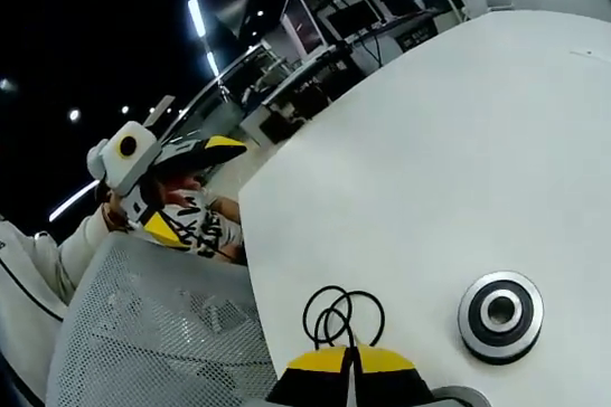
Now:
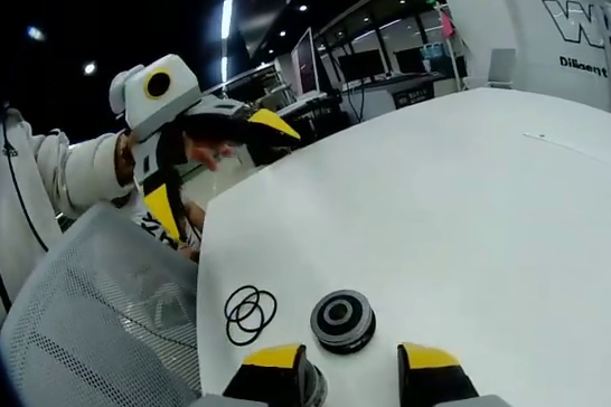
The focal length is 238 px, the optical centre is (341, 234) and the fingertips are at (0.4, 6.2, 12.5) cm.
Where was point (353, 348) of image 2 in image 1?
[515, 358]
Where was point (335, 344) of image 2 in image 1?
[495, 356]
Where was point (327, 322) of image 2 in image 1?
[487, 328]
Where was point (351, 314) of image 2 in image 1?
[520, 317]
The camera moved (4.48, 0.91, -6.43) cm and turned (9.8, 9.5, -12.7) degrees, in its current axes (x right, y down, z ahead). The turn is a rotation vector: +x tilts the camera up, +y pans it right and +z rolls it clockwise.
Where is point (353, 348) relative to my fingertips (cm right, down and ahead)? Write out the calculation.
Same point in image 1: (515, 358)
Lens distortion: too large to triangulate
Depth by eye ≈ 13.7 cm
Right of the camera ≈ 0.7 cm
Down from the camera ≈ 7.2 cm
Offset = (right, down, depth) − fingertips = (0.7, 7.2, 13.7) − (0.4, 6.2, 12.5) = (0.3, 1.0, 1.2) cm
Would the fingertips close on that exact spot? maybe
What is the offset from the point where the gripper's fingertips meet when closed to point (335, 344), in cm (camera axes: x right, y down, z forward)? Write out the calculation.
Same point in image 1: (495, 356)
Lens distortion: too large to triangulate
Depth by eye ≈ 13.6 cm
Right of the camera ≈ -0.4 cm
Down from the camera ≈ 6.9 cm
Offset = (right, down, depth) − fingertips = (-0.4, 6.9, 13.6) − (0.4, 6.2, 12.5) = (-0.8, 0.7, 1.1) cm
Would the fingertips close on that exact spot? maybe
